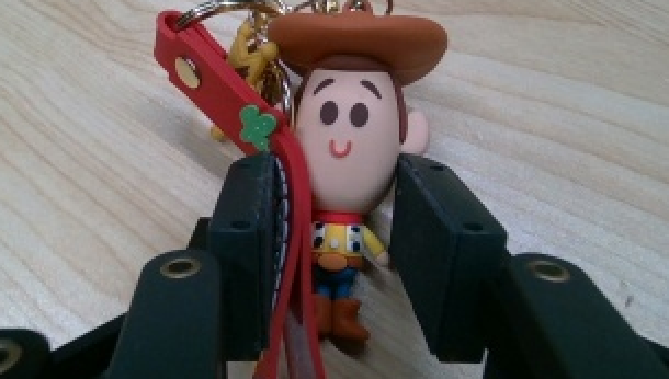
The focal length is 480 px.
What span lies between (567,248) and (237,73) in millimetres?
85

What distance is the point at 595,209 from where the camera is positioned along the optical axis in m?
0.120

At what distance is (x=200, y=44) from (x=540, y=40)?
99mm

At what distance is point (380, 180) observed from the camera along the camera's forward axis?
0.094 m

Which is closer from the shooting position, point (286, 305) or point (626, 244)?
point (286, 305)

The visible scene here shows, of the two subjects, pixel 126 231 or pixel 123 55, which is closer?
pixel 126 231

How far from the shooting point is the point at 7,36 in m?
0.136

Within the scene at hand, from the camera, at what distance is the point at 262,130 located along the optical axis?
93 millimetres

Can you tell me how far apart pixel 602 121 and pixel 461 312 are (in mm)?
83

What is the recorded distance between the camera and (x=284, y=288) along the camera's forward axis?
88mm

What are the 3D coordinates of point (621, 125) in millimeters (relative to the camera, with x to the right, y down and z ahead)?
(75, -17, 129)

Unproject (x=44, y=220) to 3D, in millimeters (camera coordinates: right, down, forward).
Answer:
(-72, 8, 113)

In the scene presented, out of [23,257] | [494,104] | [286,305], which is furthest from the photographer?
[494,104]

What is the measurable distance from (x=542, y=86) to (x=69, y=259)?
13.0 centimetres

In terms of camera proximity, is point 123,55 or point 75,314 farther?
point 123,55

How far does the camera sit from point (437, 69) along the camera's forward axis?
0.443 ft

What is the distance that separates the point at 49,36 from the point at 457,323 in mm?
139

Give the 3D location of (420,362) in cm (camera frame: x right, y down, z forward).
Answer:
(1.8, 3.7, 10.3)

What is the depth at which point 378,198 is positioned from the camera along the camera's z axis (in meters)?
0.095

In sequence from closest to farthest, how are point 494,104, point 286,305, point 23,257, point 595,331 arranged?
point 595,331
point 286,305
point 23,257
point 494,104

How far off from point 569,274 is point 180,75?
0.079 metres

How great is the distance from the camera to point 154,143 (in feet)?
0.403

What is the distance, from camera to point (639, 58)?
13.9 centimetres
